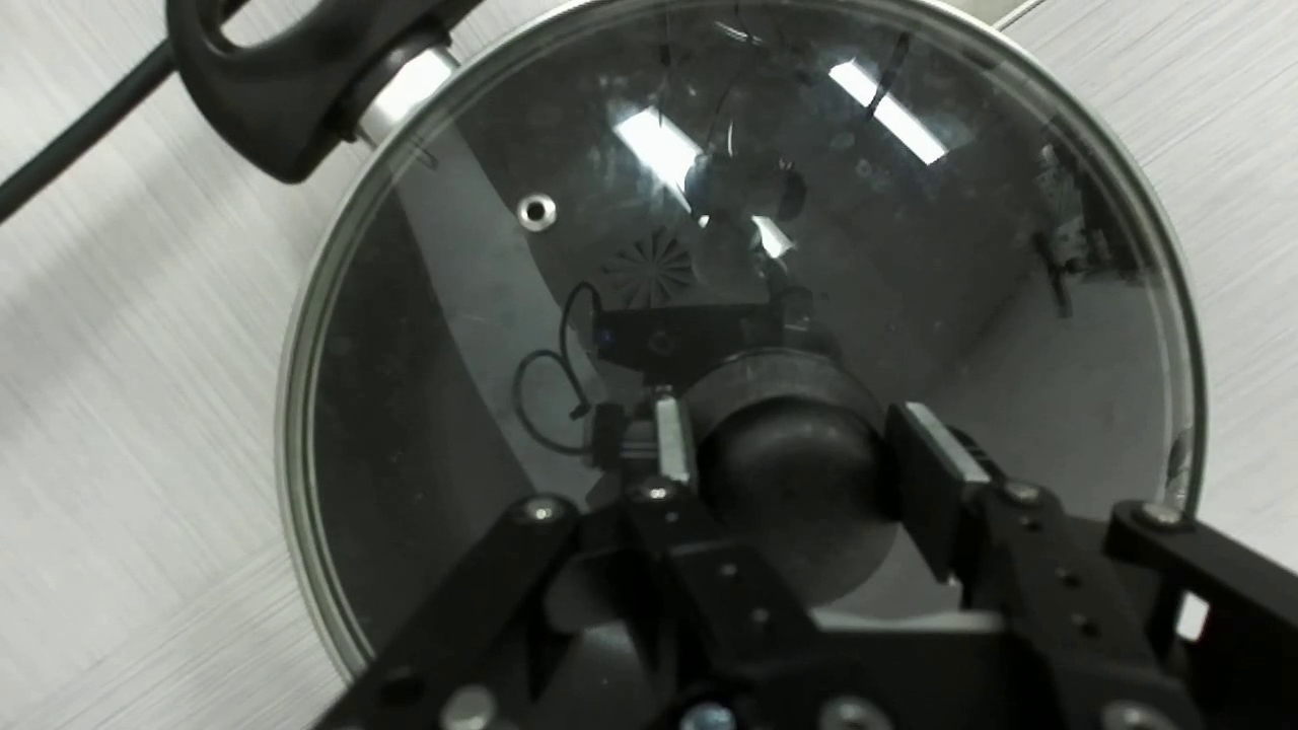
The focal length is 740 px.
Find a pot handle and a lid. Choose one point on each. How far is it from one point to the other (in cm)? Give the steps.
Pot handle: pixel (286, 89), depth ≈ 19.5 cm
Lid: pixel (710, 180), depth ≈ 19.7 cm
Gap in the image plane ≈ 11.4 cm
Depth gap = 19.7 - 19.5 = 0.2 cm
Straight-line distance = √(gap in the image plane² + depth gap²) = √(11.4² + 0.2²) = 11.4 cm
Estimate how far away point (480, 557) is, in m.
0.107
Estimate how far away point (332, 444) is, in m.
0.207
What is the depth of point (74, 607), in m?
0.308
